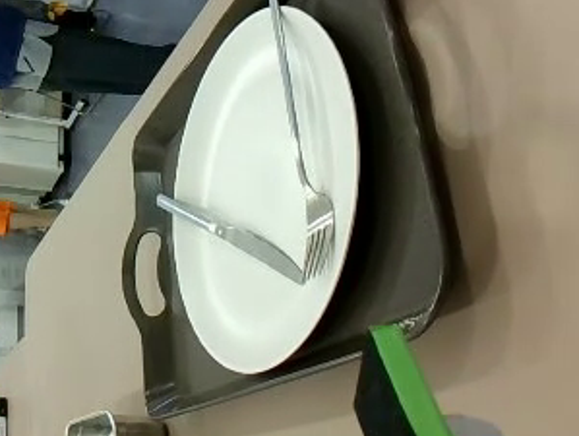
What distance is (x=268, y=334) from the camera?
0.47m

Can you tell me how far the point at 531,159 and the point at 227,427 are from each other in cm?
33.6

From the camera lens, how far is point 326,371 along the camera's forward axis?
0.44 metres

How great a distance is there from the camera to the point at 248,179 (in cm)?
52.0

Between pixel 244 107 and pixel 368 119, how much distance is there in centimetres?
14.3

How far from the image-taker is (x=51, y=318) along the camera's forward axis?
106.8cm

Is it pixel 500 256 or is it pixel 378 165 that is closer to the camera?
pixel 500 256

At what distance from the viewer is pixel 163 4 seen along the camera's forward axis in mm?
2866

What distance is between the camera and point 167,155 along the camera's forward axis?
2.242 ft

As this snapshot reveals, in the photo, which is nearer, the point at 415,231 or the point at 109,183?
the point at 415,231

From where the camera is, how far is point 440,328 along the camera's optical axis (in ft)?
1.18

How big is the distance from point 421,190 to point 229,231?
185 mm

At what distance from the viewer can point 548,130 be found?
309 mm

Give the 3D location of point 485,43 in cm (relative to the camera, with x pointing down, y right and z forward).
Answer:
(-8.7, 10.2, 34.5)

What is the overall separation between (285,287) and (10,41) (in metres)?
2.06

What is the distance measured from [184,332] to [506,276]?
0.36 meters

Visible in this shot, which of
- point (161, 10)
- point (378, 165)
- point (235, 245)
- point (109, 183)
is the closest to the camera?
point (378, 165)

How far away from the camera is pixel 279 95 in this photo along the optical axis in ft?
1.61

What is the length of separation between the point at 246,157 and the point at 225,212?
48mm

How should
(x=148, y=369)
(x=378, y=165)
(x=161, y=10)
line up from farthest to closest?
1. (x=161, y=10)
2. (x=148, y=369)
3. (x=378, y=165)

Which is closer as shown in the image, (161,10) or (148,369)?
(148,369)

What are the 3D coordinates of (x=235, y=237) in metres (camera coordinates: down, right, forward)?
(0.014, -0.039, 0.510)

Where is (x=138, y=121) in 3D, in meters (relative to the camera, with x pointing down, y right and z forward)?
(-0.111, -0.173, 0.792)
